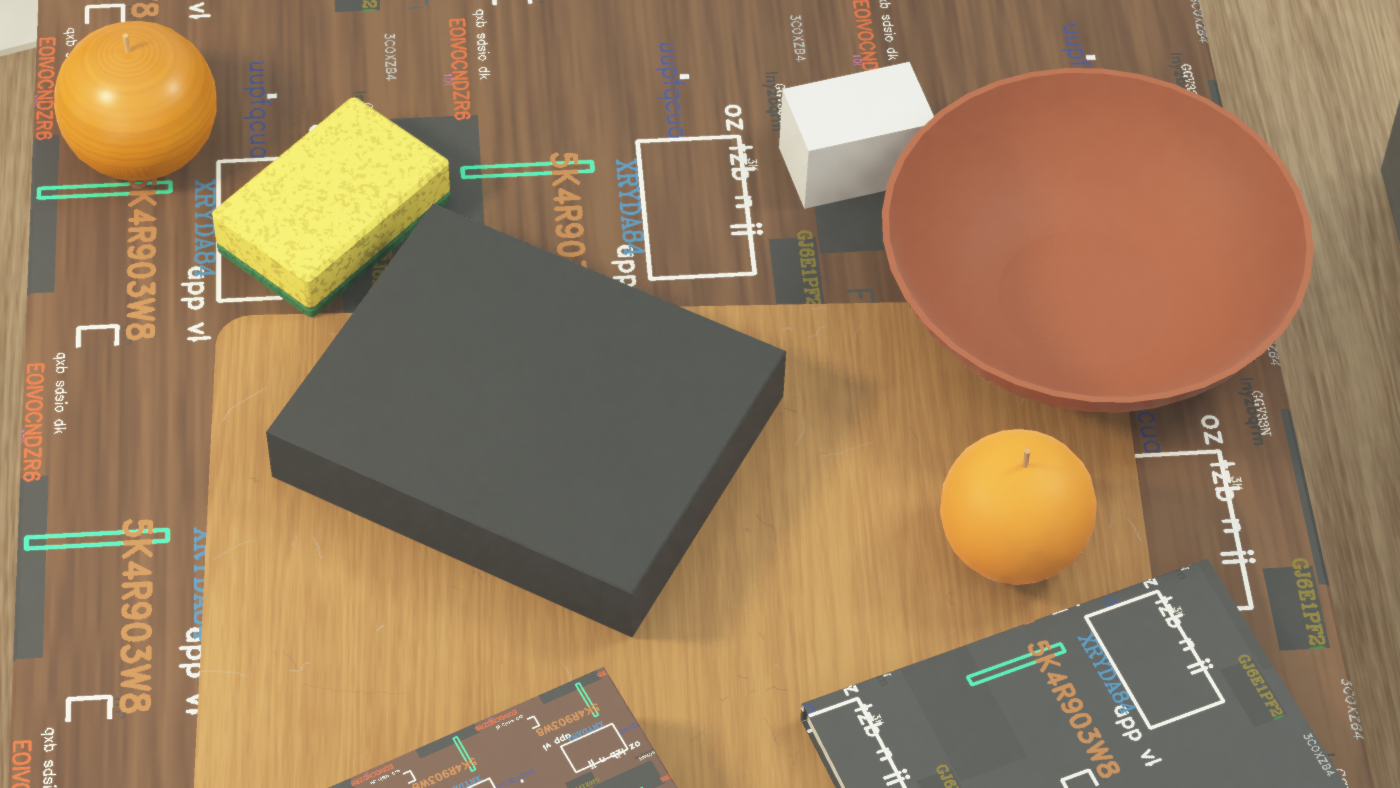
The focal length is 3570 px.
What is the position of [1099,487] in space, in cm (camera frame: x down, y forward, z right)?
(4.0, 154.4, 17.3)

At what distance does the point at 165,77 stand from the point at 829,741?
42.8cm

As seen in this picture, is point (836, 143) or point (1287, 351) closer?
point (836, 143)

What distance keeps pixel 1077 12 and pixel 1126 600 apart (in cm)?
34.5

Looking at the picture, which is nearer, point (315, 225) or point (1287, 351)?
point (315, 225)

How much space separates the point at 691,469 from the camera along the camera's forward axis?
1.503 meters

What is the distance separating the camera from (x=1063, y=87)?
162.0cm

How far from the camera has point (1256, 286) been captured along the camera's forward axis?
158.3 centimetres

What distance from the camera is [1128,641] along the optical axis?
1.481 m

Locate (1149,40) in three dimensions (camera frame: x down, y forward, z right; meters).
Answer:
(-0.168, 1.700, 0.214)

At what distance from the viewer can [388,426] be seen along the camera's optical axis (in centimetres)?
151.3

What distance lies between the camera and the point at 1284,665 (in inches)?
58.75

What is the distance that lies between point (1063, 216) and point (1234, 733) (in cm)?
28.3

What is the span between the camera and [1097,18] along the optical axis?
1.708 metres

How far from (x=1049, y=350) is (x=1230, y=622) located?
0.533 feet

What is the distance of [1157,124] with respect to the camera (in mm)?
1621

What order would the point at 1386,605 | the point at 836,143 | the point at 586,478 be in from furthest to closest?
the point at 1386,605, the point at 836,143, the point at 586,478
